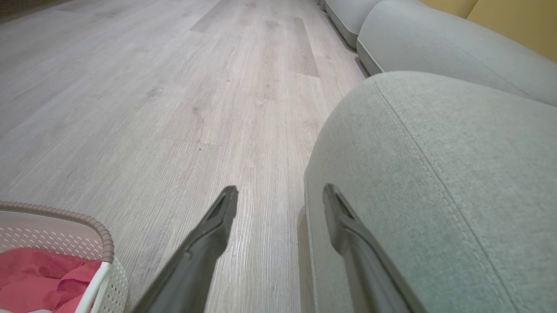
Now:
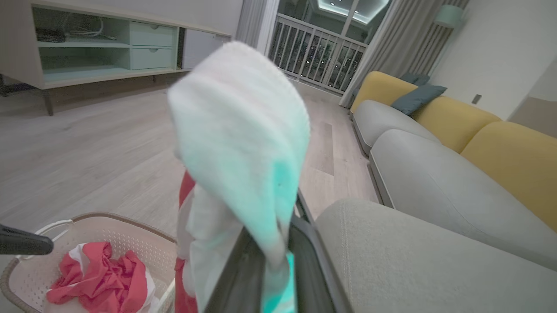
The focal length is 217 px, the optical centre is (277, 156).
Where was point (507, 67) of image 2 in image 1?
out of view
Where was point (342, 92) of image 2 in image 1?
out of view
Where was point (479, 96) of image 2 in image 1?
out of view
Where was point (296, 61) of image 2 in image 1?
out of view
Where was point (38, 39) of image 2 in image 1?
out of view
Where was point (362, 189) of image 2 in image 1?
[356, 86]
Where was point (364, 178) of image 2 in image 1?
[354, 73]
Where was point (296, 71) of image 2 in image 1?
out of view
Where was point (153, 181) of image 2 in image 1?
[63, 130]
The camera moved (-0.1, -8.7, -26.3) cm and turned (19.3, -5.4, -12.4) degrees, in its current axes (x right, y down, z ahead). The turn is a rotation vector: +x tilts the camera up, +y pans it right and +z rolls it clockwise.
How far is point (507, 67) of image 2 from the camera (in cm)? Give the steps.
In image 1: out of view, so can't triangulate
Depth by eye ≈ 178.9 cm
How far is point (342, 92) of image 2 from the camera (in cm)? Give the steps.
In image 1: out of view, so can't triangulate
Depth by eye ≈ 405.4 cm
